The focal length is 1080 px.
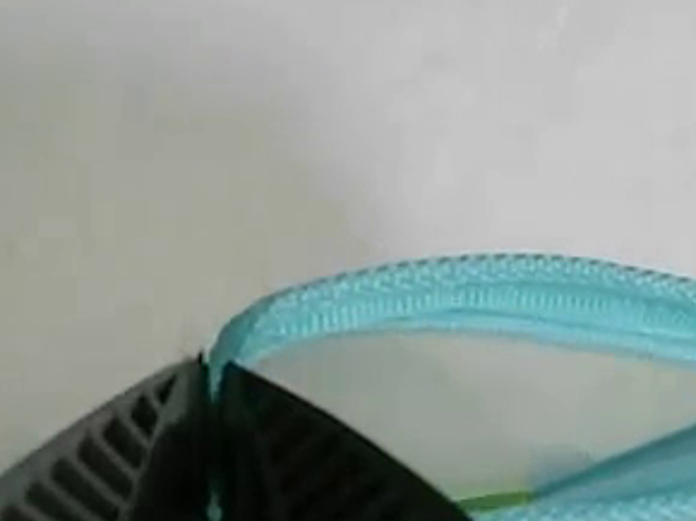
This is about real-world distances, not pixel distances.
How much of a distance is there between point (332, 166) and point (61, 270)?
9.4 centimetres

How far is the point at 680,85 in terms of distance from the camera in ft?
1.228

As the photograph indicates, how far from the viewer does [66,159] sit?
35.0 centimetres

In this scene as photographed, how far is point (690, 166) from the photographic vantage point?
36.8 cm

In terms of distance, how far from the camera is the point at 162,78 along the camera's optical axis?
1.181 feet

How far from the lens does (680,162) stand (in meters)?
0.368

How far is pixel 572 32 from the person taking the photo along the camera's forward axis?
0.376m

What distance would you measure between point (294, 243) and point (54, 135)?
0.088 meters

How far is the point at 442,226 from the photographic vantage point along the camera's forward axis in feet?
1.169

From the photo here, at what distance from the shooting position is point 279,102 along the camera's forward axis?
0.361 metres

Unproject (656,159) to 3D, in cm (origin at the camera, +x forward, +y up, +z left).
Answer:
(36.7, 3.4, -10.2)

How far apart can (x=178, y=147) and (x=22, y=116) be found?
53mm

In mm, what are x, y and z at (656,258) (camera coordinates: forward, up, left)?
(359, 1, -99)

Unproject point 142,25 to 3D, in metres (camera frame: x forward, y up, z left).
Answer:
(0.364, 0.081, 0.070)

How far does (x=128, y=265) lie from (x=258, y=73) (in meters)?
0.079

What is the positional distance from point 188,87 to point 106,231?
0.056 meters

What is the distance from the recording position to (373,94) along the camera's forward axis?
36.5 cm

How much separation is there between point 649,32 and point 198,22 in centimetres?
15.6
